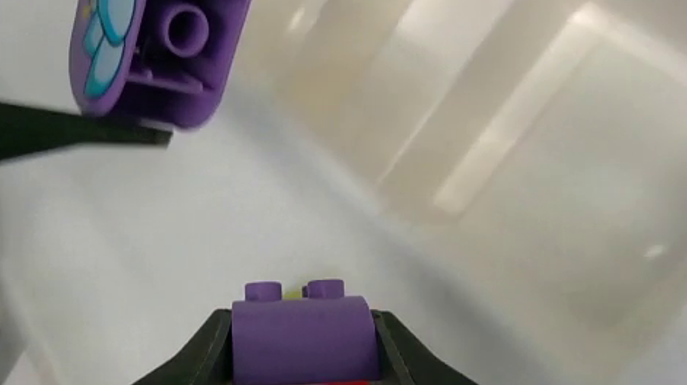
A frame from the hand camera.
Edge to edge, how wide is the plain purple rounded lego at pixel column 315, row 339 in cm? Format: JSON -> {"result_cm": 2.0}
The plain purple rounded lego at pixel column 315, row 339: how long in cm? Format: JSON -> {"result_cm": 3.2}
